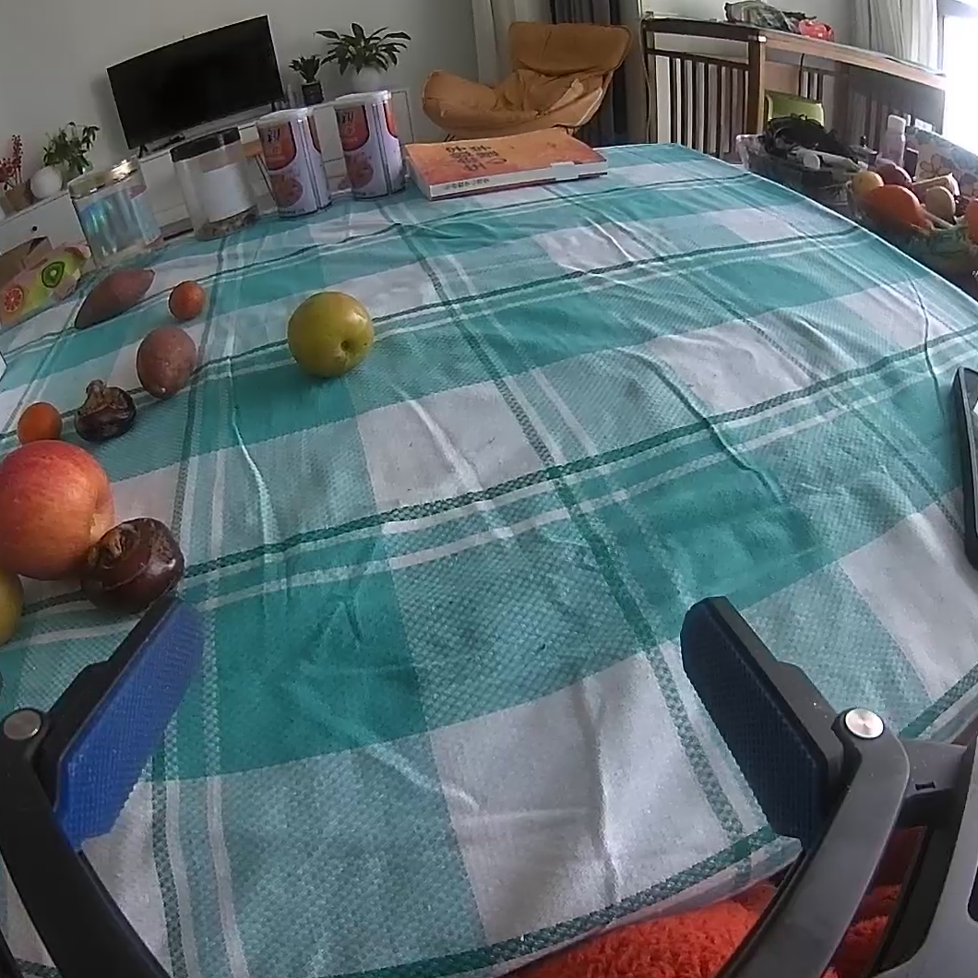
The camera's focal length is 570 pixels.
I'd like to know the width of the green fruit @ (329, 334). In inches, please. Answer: Roughly 2.0 in.
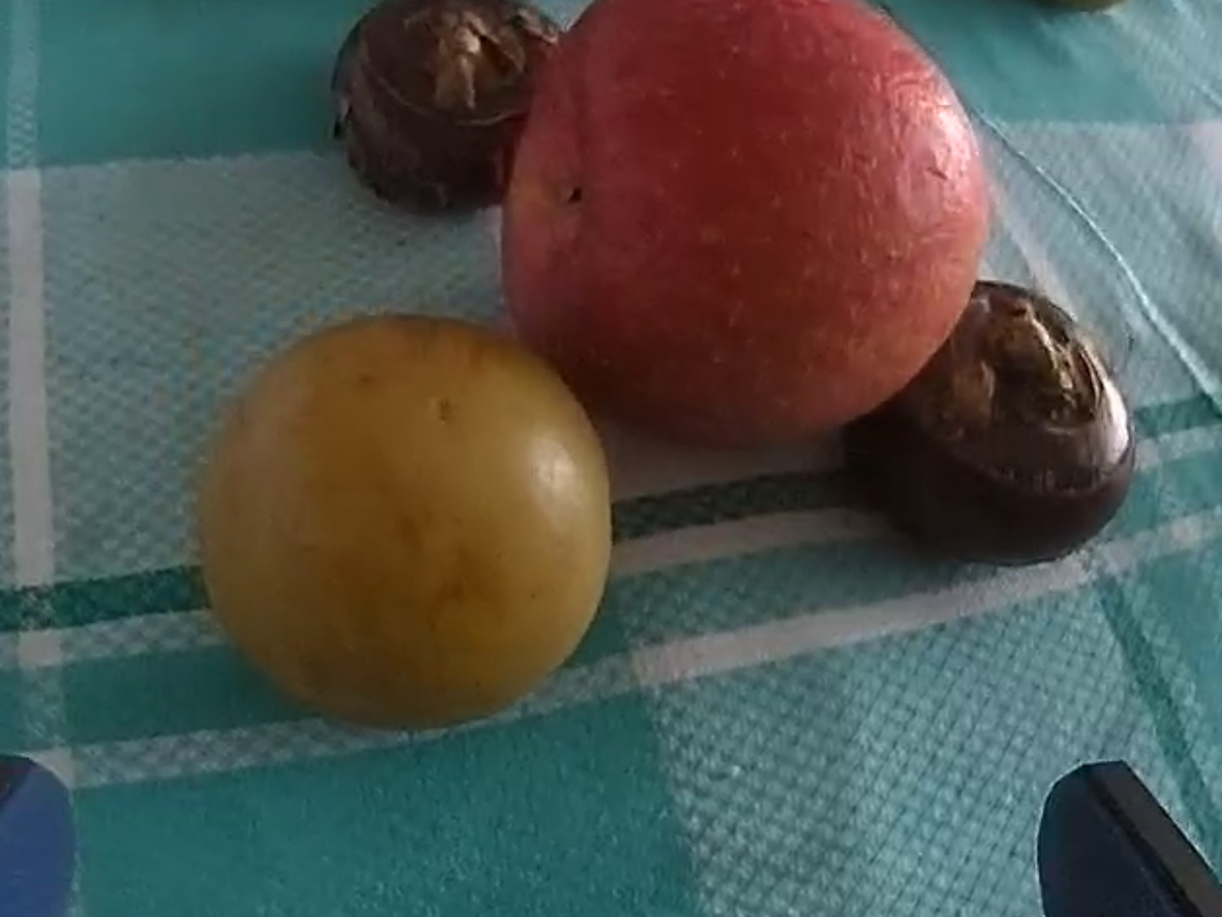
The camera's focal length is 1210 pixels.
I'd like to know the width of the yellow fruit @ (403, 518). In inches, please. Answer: Roughly 1.8 in.
